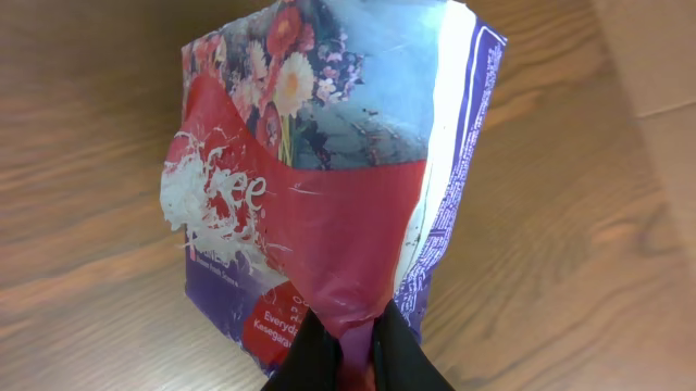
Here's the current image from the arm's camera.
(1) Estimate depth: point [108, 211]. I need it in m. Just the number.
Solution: 0.227
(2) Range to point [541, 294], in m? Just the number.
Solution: 0.359
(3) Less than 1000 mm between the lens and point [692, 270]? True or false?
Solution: True.
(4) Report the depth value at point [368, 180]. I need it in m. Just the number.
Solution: 0.078
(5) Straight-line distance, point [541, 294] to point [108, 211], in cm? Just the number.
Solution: 38.9
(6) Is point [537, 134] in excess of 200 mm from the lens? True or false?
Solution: True.
